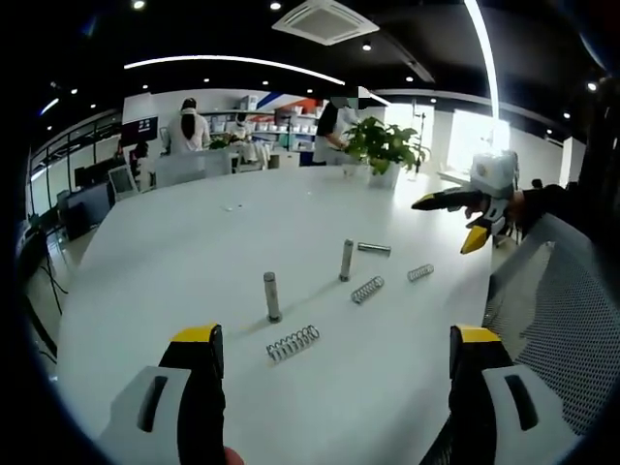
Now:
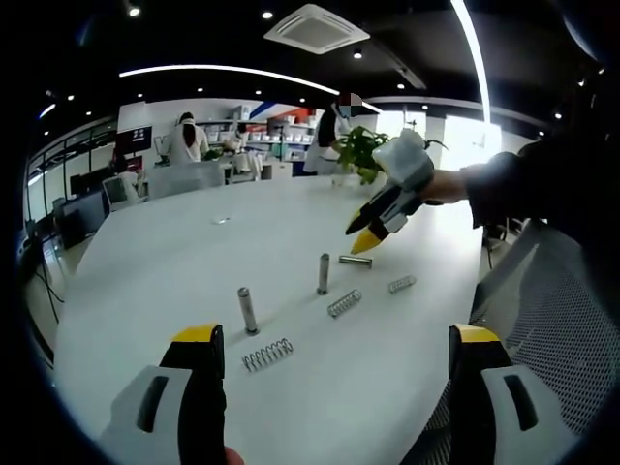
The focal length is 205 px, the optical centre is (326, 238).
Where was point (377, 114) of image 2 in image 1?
[385, 107]
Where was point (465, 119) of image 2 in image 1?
[473, 114]
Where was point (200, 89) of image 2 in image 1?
[206, 80]
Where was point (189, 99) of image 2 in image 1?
[195, 89]
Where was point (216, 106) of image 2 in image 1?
[223, 96]
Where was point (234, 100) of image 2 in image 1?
[241, 90]
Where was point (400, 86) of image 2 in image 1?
[409, 79]
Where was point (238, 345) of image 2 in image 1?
[261, 332]
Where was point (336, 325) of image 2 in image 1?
[360, 312]
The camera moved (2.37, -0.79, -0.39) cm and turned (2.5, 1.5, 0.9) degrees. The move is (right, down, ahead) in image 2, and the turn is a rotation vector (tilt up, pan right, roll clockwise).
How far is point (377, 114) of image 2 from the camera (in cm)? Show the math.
Match in image 1: (385, 107)
Lens distortion: too large to triangulate
Depth ≈ 433.7 cm
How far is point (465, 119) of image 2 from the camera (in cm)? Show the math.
Match in image 1: (473, 114)
Lens distortion: too large to triangulate
Depth ≈ 290.8 cm
